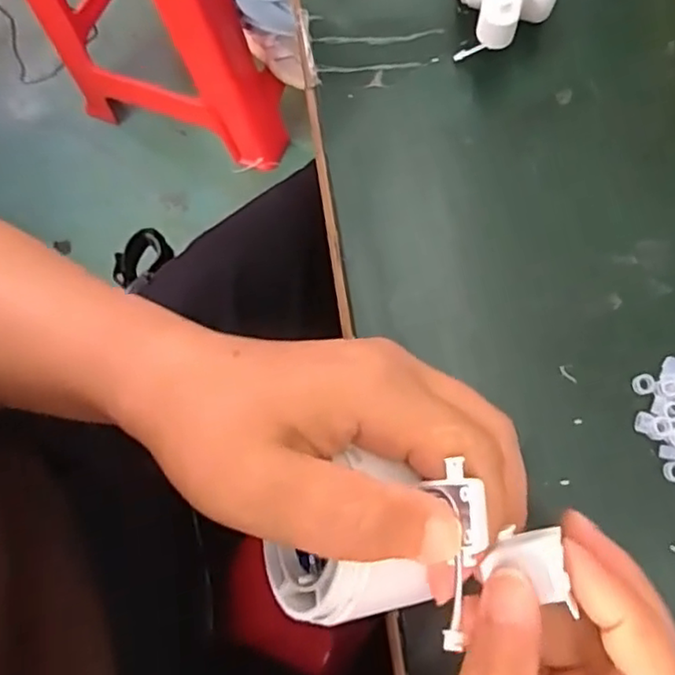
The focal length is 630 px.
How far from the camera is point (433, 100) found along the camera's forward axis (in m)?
0.309

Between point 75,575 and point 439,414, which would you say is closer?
point 439,414

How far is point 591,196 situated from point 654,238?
38 millimetres

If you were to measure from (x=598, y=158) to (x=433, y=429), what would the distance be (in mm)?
187

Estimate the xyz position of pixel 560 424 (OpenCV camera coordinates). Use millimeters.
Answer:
(100, 38, 273)

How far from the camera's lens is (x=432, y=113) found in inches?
12.13

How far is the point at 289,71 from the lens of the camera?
99.1 cm

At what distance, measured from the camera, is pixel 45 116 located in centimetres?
118.5

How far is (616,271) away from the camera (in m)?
0.281

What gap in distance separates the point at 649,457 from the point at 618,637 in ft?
0.349

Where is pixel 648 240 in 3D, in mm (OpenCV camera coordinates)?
(155, -47, 284)

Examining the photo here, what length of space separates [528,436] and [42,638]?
9.24 inches

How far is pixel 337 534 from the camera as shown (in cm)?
18.6

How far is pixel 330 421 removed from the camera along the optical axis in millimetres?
196

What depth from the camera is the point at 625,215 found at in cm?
28.8

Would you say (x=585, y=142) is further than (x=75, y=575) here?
No

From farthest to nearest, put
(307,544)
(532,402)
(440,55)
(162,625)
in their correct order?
(162,625)
(440,55)
(532,402)
(307,544)

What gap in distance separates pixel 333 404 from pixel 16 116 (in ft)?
3.958

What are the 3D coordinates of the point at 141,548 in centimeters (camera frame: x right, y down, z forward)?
(-13.6, 15.1, 53.5)

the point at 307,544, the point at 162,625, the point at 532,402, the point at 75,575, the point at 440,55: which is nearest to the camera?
the point at 307,544

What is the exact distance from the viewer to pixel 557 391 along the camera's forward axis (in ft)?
0.903

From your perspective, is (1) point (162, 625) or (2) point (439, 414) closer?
(2) point (439, 414)

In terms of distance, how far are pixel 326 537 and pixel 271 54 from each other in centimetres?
92.3
